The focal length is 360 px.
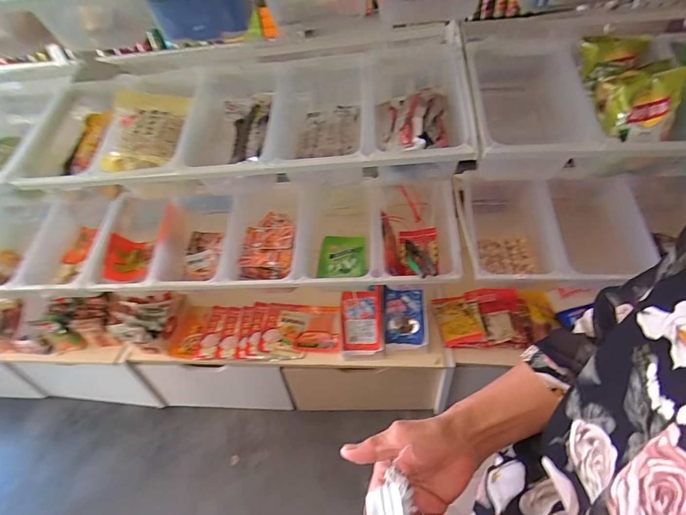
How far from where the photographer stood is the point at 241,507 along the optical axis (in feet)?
3.543

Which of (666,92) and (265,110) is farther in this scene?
(265,110)

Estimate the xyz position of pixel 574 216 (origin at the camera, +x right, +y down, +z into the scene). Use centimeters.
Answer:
(71.0, -12.6, 109.4)

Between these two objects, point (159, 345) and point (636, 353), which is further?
point (159, 345)

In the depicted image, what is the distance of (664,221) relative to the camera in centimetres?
100.6

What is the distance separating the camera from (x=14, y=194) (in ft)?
2.820

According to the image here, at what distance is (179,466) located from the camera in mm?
1207

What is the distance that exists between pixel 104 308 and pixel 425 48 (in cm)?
119.2

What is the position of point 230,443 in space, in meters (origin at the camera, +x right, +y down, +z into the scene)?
(-0.393, 0.652, 1.249)

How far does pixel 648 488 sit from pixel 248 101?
96.3 cm

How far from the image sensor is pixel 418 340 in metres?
1.050

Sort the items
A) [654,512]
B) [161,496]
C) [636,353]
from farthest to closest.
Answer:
[161,496], [636,353], [654,512]

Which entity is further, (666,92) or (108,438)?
(108,438)

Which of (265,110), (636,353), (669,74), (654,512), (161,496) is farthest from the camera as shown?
(161,496)

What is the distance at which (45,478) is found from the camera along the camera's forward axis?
3.852 feet

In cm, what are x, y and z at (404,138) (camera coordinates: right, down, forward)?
(12.3, -23.9, 71.9)

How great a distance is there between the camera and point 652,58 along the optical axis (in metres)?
0.757

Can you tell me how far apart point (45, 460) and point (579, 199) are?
1939mm

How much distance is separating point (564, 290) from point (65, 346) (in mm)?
1593

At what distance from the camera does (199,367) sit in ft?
3.739

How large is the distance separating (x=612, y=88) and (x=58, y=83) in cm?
150.6

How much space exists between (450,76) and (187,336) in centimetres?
106.0

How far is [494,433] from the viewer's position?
0.340m
